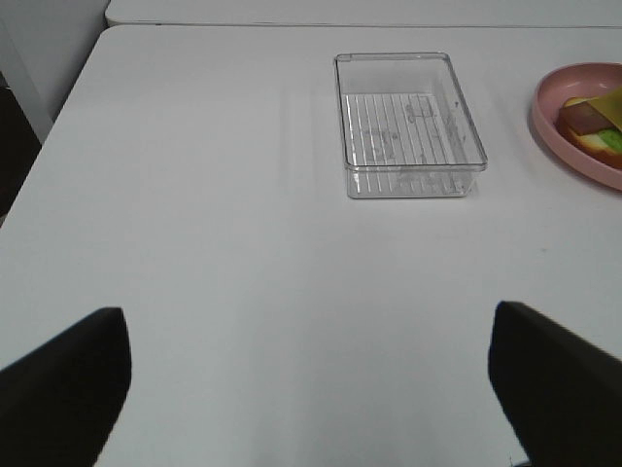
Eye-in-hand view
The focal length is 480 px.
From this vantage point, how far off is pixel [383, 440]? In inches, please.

13.1 inches

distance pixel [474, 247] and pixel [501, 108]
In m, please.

0.219 meters

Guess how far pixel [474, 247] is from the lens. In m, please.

0.442 meters

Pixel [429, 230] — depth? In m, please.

0.454 meters

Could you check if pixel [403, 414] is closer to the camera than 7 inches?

no

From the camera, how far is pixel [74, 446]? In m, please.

0.095 meters

